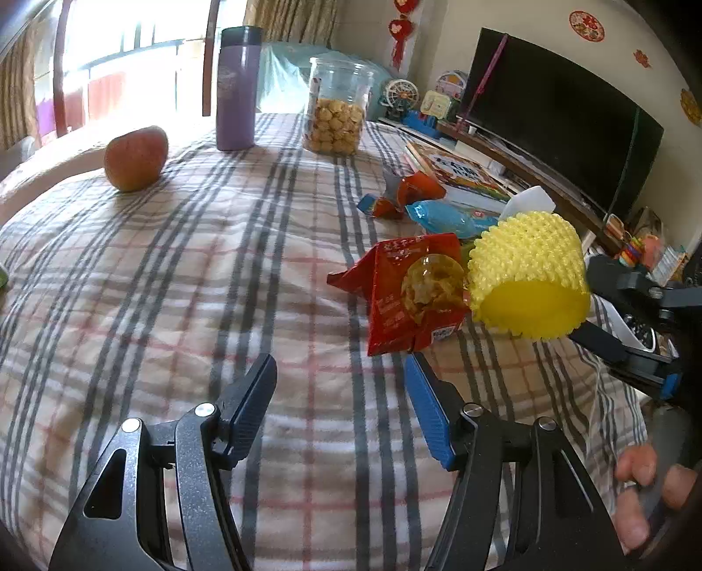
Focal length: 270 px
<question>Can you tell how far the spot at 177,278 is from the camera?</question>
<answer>16.3 cm</answer>
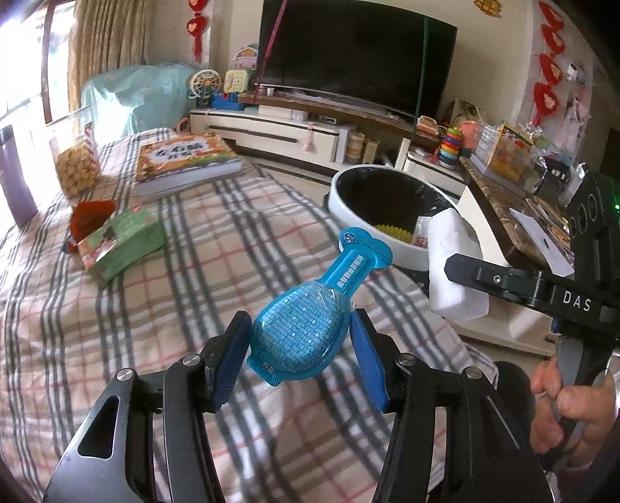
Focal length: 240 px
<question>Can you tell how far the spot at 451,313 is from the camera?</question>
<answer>13.6 cm</answer>
